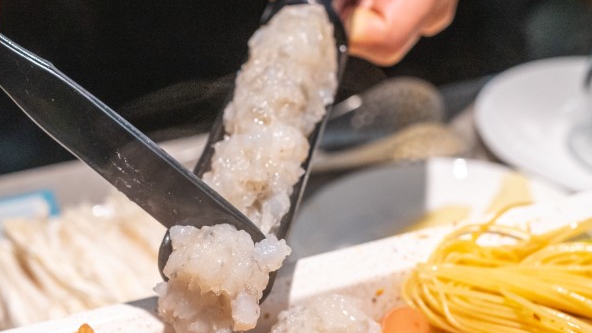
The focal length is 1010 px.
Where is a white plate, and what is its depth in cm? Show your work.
Position in the image: (409, 200)
Opposite edges: (295, 222), (563, 190)
Apparent size = √((563 - 295)² + (222 - 190)²) = 270 px
Actual size ≈ 13.9 cm
Depth = focal length × actual size / apparent size = 1010 × 13.9 / 270 = 52.0 cm
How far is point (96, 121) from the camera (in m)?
0.32
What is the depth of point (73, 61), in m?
0.54
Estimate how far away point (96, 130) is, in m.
0.32
